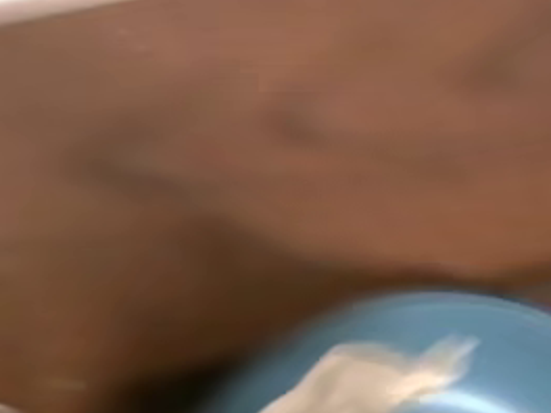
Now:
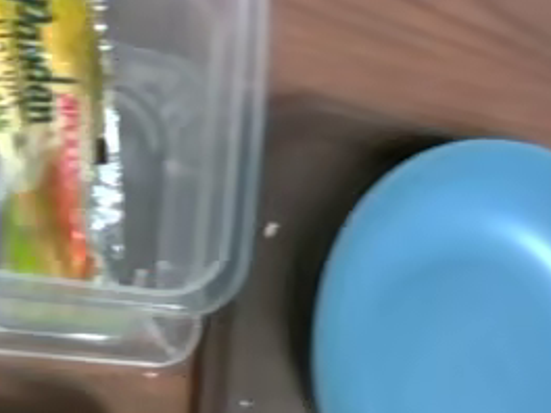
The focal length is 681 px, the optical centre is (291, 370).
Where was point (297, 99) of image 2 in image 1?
[128, 363]
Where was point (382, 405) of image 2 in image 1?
out of view
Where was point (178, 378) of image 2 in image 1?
out of view
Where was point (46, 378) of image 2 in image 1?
out of view
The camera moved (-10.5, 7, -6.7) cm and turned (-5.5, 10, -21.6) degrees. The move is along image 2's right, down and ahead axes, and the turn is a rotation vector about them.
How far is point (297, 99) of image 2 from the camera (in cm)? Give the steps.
Match in image 1: (128, 363)
Lens distortion: small
Without the rotation = (128, 363) rotated by (5.5, -10, 21.6) degrees = (24, 209)
Parallax in x = 24 - 297 = -273 px
Pixels from centre = 24 - 291 = -267 px
Depth = (focal length * move right - pixels from centre * move ahead) / parallax = (681 * (-10.5) - (-267) * (-6.7)) / (-273) = (-7150.5 - 1788.9) / (-273) = -8939.4 / (-273) = 32.7 cm
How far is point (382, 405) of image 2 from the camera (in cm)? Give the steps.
Match in image 1: out of view, so can't triangulate
Depth ≈ 31.6 cm
